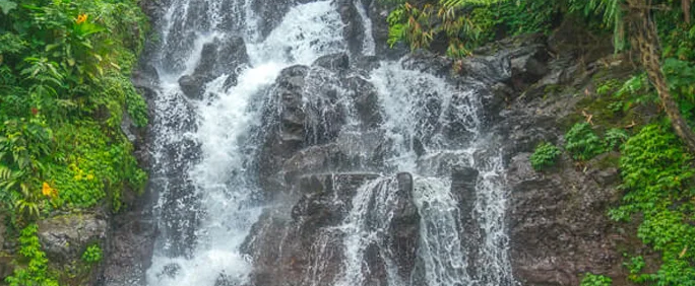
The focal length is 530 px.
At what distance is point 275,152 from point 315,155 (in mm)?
1037

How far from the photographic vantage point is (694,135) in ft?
24.2

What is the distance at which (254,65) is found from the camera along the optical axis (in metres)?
14.1

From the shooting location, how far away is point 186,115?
11283mm

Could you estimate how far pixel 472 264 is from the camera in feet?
29.8

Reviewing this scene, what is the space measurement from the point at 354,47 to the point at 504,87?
182 inches

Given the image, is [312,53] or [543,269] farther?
[312,53]

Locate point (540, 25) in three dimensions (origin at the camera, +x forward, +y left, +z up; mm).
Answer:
(12391, -4022, 2493)

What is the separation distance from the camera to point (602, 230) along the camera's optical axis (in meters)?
8.42

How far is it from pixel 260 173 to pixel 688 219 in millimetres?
6993

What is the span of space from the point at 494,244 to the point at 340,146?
3.36m

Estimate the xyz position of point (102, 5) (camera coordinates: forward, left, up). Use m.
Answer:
(9.52, 4.64, 2.62)

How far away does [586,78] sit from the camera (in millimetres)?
10522

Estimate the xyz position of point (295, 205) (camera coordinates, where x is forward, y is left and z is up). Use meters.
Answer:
(9.34, 0.96, -1.12)

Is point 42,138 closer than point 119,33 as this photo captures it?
Yes

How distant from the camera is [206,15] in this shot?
49.9 feet

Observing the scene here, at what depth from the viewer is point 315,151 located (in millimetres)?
10508

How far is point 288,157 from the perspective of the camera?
35.7 ft

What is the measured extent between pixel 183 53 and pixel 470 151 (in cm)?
811

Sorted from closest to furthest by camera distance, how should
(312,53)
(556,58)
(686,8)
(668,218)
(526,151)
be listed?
(686,8) < (668,218) < (526,151) < (556,58) < (312,53)

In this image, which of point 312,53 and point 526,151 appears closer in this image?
point 526,151

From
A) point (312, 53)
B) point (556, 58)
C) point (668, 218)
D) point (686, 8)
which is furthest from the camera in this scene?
point (312, 53)

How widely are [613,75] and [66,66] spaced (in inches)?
363
